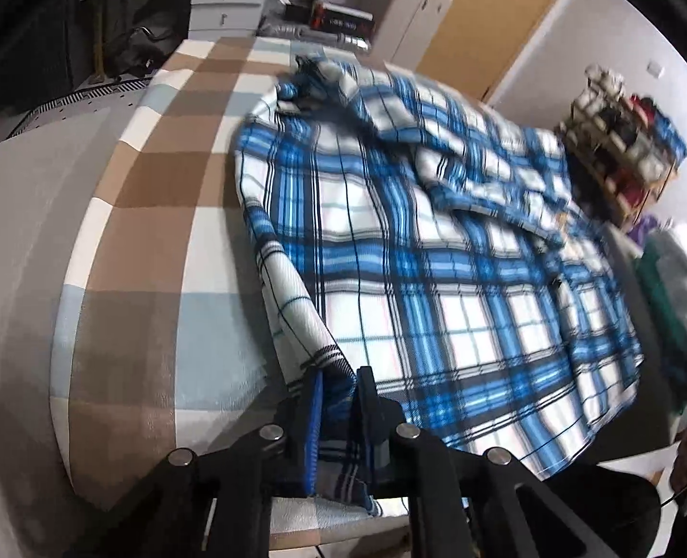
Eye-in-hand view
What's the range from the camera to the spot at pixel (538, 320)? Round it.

0.21 m.

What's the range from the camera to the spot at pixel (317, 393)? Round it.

0.10 m.

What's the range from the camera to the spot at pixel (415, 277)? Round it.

0.18 m.

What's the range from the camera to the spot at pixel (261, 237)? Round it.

0.14 m.

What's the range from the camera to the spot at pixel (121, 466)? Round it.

0.08 m.

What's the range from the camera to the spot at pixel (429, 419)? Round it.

0.14 m.

